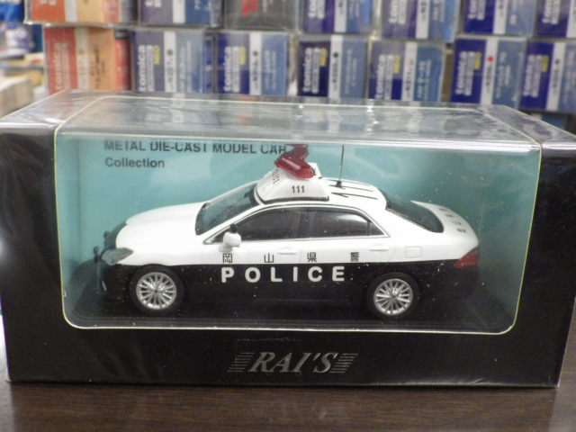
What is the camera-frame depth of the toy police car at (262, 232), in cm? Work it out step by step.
Opposite edges: (94, 251), (479, 258)
Actual size parallel to the image plane ≈ 11.6 cm
Size in pixels = √((479 − 94)² + (258 − 251)²) = 385 px
Focal length ≈ 680 px
Distance from the camera = focal length × actual size ÷ size in pixels = 680 × 11.6 ÷ 385 = 20.5 cm
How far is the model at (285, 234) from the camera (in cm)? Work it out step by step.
Opposite edges: (93, 249), (479, 259)
Actual size parallel to the image plane ≈ 11.6 cm
Size in pixels = √((479 − 93)² + (259 − 249)²) = 386 px
Distance from the camera = focal length × actual size ÷ size in pixels = 680 × 11.6 ÷ 386 = 20.4 cm
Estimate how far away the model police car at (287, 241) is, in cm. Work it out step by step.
Opposite edges: (92, 251), (478, 259)
Actual size parallel to the image plane ≈ 11.6 cm
Size in pixels = √((478 − 92)² + (259 − 251)²) = 386 px
Distance from the camera = focal length × actual size ÷ size in pixels = 680 × 11.6 ÷ 386 = 20.4 cm
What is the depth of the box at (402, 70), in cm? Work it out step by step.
Opposite edges: (369, 71), (443, 71)
Actual size parallel to the image plane ≈ 4.9 cm
Size in pixels = 443 − 369 = 74 px
Distance from the camera = focal length × actual size ÷ size in pixels = 680 × 4.9 ÷ 74 = 45.0 cm
